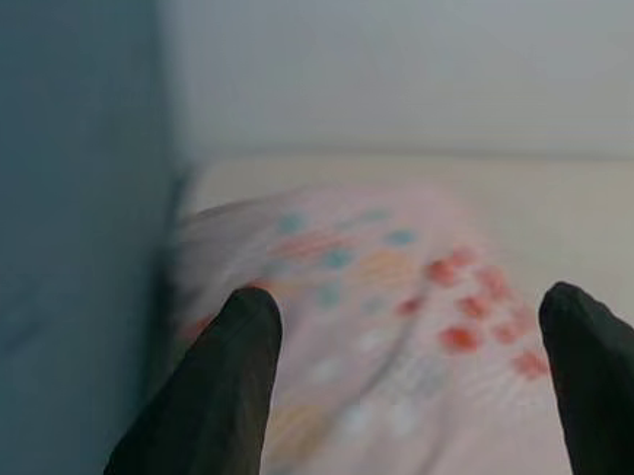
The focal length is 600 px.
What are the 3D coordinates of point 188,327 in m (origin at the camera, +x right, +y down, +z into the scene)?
(-0.117, 0.083, 0.558)

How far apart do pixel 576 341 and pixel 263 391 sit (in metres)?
0.05

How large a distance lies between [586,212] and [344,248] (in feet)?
1.73

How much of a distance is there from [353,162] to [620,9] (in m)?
0.49

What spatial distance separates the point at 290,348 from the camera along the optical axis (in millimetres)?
482

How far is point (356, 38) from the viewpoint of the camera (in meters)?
0.90

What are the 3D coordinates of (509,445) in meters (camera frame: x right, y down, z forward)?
(0.138, 0.150, 0.417)

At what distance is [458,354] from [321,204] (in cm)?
23.3

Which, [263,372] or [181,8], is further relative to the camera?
[181,8]

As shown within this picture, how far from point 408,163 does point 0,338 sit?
80.4 cm

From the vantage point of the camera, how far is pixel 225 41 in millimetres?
889

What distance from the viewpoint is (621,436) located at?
72mm

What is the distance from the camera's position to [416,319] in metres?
0.49

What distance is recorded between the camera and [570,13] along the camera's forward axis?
909 mm

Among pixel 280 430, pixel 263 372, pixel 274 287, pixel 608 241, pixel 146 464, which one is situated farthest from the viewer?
pixel 608 241

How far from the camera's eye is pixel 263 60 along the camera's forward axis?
907mm

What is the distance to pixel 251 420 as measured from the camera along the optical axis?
0.276ft

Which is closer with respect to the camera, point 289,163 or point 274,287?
point 274,287

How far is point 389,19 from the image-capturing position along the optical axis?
88.9 centimetres

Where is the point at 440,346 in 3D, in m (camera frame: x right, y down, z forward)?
(0.100, 0.087, 0.473)

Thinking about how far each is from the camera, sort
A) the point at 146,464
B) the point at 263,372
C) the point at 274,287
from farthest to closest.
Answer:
the point at 274,287 > the point at 263,372 > the point at 146,464

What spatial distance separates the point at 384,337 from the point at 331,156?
57.1cm

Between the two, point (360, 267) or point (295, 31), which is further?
point (295, 31)
